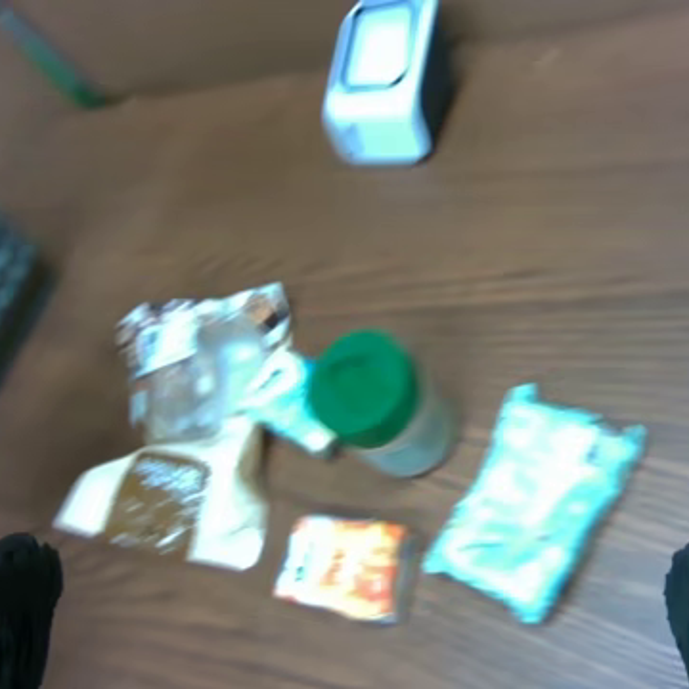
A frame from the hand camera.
If you scanned the image starting at its right edge, which would you reach last, the bottle at x=374, y=400 or the small teal packet at x=510, y=544?
the bottle

To make the small teal packet at x=510, y=544 bump the bottle at x=374, y=400 by a sideways shove, should the shove go rightward or leftward, as the camera sees it?
leftward

